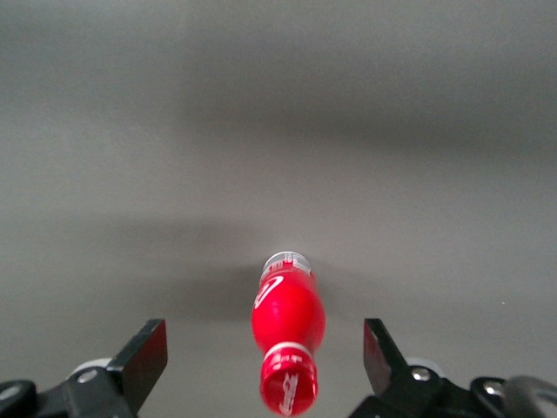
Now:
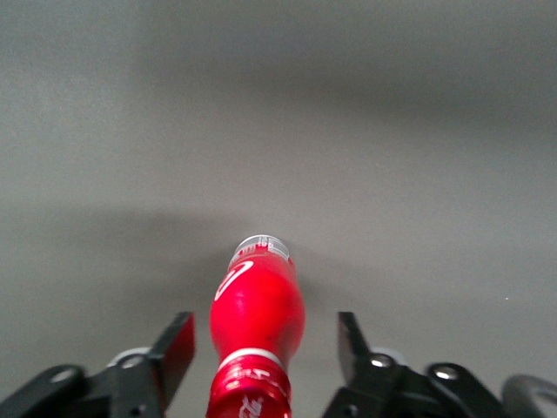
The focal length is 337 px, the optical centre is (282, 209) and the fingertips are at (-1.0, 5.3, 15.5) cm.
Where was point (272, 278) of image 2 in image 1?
[299, 289]
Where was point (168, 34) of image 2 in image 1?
[206, 87]
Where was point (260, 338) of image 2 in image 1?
[293, 335]
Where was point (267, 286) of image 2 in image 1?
[295, 296]
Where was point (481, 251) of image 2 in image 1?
[479, 260]
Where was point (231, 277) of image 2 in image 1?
[267, 290]
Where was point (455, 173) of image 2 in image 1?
[452, 195]
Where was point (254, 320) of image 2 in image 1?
[287, 322]
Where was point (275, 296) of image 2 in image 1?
[302, 303]
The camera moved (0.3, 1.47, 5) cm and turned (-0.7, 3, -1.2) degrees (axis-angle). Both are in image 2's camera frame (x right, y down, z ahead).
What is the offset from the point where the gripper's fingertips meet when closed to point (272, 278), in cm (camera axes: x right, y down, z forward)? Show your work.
In image 1: (299, 289)
Lens distortion: small
With the camera's turn undone = (299, 289) rotated by (0.7, -3, 1.2) degrees = (280, 285)
Shift in x = 280 − 272 = 8 px, too small to triangulate
Depth by eye ≈ 16.6 cm
Right of the camera = (x − centre x) × depth / focal length = (272 − 282) × 16.6 / 337 = -0.5 cm
Down from the camera = (y − centre y) × depth / focal length = (278 − 209) × 16.6 / 337 = 3.4 cm
From the fingertips = (right, down, depth) − fingertips = (-0.5, 3.4, 16.6) − (-1.0, 5.3, 15.5) = (0.5, -1.9, 1.1) cm
Between the fingers? maybe
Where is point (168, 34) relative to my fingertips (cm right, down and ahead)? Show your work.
In image 1: (206, 87)
Lens distortion: small
With the camera's turn undone = (206, 87) rotated by (0.7, -3, 1.2) degrees = (190, 79)
Shift in y = 79 − 34 = 45 px
Pixels from centre = 79 − 209 = -130 px
Depth = (focal length × move down − pixels from centre × move ahead) / shift = (337 × 1.47 − (-130) × 5) / 45 = (495.39 − (-650)) / 45 = 1145.39 / 45 = 25.5 cm
Right of the camera ≈ -8.8 cm
Down from the camera ≈ -13.4 cm
From the fingertips = (right, down, depth) − fingertips = (-8.8, -13.4, 25.5) − (-1.0, 5.3, 15.5) = (-7.8, -18.7, 10.0) cm
Between the fingers? no
